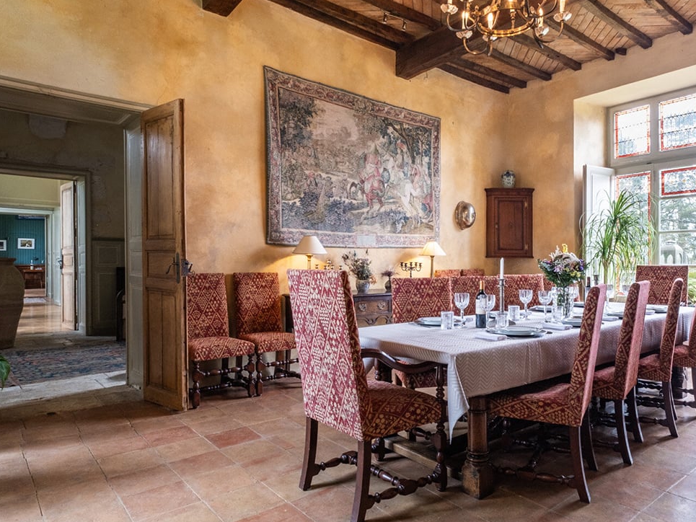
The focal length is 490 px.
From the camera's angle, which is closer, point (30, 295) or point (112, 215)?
point (112, 215)

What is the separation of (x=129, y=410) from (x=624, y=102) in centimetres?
672

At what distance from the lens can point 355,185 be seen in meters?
5.49

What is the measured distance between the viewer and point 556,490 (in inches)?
87.8

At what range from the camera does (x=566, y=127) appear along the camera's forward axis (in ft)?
20.4

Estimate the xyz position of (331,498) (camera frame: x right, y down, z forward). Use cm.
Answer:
(-7, 112, 231)

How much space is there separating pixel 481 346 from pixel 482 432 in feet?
1.35

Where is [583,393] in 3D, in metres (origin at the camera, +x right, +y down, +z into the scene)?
(1.08, 0.61, 2.10)

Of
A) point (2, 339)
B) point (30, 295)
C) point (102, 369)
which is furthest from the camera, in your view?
point (30, 295)

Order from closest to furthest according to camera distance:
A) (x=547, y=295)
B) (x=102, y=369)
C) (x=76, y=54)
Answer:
1. (x=547, y=295)
2. (x=76, y=54)
3. (x=102, y=369)

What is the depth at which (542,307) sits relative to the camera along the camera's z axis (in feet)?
11.8

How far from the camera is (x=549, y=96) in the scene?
6458 millimetres

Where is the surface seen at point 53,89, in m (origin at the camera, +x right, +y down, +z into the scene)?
(-2.10, -1.24, 3.99)

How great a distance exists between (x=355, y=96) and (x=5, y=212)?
1295 cm

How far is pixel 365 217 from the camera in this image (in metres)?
5.56

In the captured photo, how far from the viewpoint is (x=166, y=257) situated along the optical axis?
4107mm

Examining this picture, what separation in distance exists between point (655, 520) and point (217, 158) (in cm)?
423

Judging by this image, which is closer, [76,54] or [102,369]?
[76,54]

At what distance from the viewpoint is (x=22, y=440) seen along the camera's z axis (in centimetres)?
339

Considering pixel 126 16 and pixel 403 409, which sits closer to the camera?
pixel 403 409

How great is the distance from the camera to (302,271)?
7.11 ft

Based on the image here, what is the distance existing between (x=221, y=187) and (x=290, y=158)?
2.47 feet

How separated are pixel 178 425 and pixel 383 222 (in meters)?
3.09
